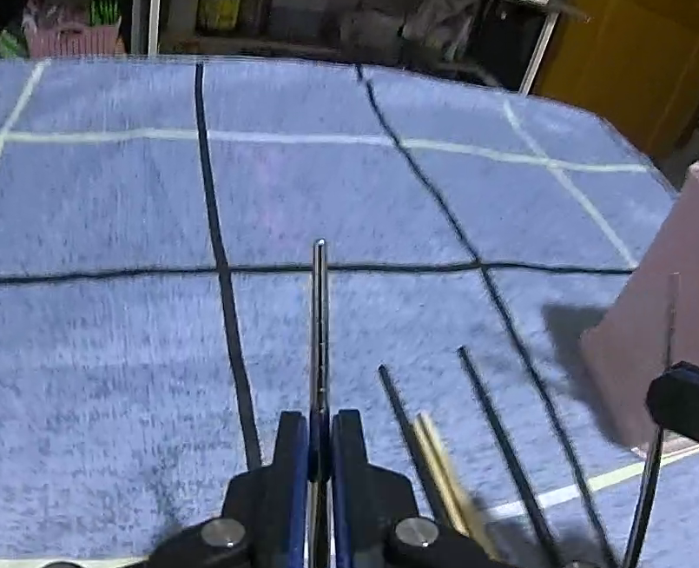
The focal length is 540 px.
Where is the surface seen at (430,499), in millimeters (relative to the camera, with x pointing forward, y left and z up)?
(223, -37, -96)

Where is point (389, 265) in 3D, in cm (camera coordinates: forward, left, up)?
(32.6, -2.4, 1.1)

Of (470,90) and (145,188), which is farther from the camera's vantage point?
(470,90)

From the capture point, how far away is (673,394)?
0.14 m

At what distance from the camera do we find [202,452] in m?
0.21

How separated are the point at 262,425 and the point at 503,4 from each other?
165.2 cm

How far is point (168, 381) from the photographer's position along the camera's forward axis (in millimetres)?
235

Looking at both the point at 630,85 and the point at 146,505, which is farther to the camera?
the point at 630,85

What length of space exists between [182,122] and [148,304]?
0.19 metres

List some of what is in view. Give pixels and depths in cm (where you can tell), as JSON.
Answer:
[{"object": "blue checked cloth", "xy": [80, 352], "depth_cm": 23.1}, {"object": "thin metal utensil", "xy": [320, 316]}]

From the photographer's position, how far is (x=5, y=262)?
0.837ft

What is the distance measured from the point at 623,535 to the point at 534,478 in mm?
60

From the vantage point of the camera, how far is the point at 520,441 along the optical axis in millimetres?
257

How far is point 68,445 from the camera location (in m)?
0.20

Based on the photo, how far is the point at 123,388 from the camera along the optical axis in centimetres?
22.6

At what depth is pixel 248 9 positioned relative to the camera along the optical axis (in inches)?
52.09

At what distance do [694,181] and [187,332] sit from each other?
272 mm

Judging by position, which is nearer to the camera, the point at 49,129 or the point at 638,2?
the point at 49,129
